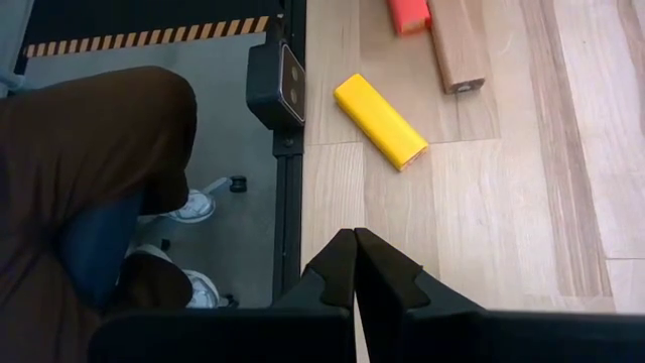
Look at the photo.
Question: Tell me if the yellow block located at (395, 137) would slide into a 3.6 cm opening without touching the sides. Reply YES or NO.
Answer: YES

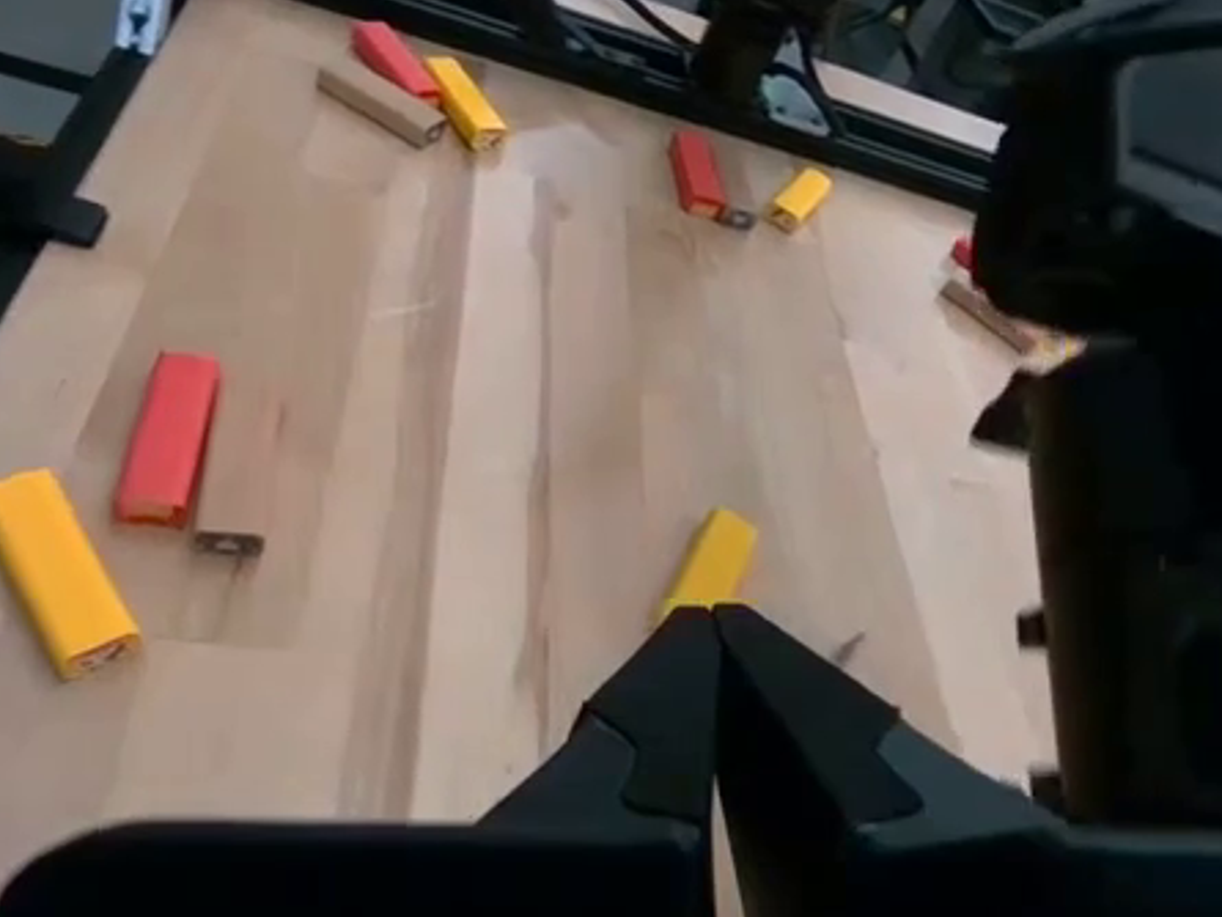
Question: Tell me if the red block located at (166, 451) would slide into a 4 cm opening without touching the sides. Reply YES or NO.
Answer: YES

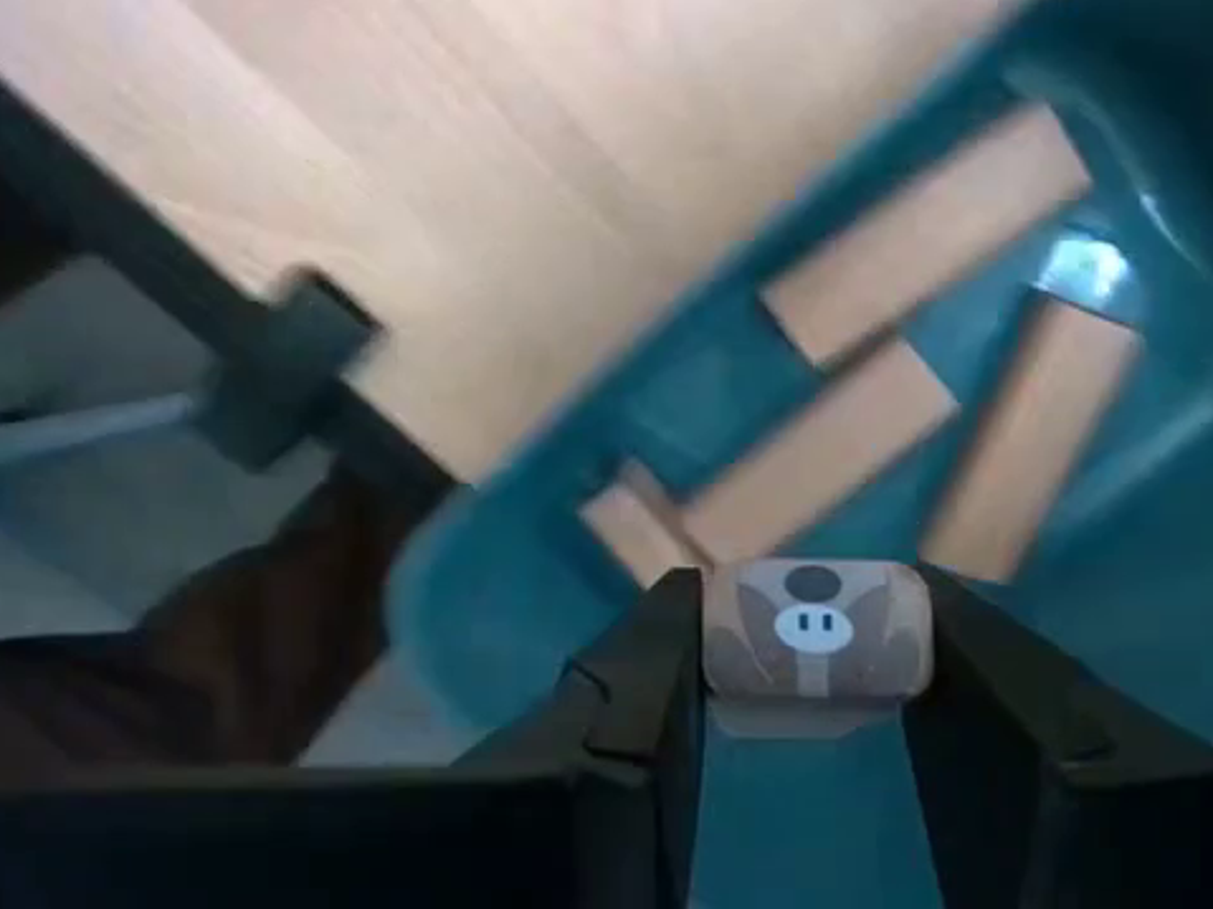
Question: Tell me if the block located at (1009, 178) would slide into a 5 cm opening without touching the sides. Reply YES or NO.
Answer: YES

